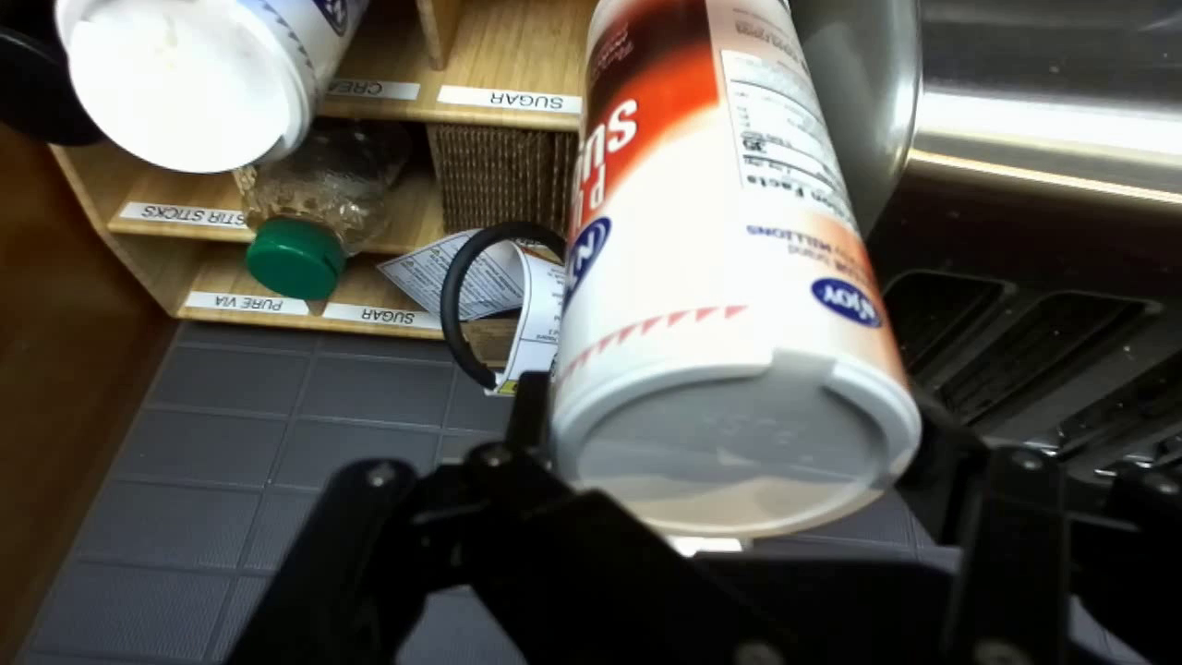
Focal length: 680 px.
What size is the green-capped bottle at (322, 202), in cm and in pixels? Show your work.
Actual size ≈ 8.8 cm
Opposite edges: (322, 123), (322, 299)
Size in pixels = 299 - 123 = 176 px
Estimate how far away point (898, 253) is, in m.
0.24
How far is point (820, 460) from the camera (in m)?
0.14
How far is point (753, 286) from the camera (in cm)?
12.3
